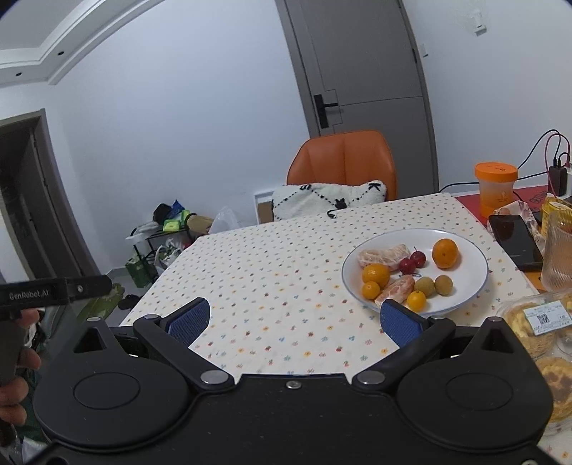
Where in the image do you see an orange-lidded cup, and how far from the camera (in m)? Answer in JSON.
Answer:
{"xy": [495, 187], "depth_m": 0.419}

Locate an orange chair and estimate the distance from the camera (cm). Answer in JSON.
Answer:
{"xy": [343, 160], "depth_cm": 109.6}

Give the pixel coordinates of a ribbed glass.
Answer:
(557, 251)

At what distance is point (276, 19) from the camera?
4.619 feet

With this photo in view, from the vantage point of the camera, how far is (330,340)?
0.306 meters

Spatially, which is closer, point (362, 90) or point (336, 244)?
point (336, 244)

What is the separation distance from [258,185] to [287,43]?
107.2cm

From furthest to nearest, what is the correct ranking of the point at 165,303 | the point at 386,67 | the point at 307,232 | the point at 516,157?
1. the point at 386,67
2. the point at 516,157
3. the point at 307,232
4. the point at 165,303

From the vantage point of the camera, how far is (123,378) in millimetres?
48

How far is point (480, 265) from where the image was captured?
11.69 inches

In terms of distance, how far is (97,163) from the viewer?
6.450 feet

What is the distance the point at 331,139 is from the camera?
1120 mm

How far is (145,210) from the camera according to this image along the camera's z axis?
6.999ft

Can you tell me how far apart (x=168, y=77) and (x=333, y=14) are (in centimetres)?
129.5

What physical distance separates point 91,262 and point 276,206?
7.943 feet

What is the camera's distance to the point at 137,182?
2.026m

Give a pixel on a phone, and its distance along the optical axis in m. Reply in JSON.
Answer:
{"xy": [515, 241], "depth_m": 0.338}

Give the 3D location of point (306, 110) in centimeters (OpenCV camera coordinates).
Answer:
(8.8, -86.1, 168.1)

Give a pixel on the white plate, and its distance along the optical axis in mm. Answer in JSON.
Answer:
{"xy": [471, 282], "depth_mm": 292}

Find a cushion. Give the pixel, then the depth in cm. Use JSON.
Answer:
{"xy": [329, 198], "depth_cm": 102.2}

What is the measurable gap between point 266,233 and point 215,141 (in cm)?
146.0

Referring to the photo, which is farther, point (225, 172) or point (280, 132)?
point (225, 172)

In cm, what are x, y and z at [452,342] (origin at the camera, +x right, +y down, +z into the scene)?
(5.4, 3.6, 7.5)
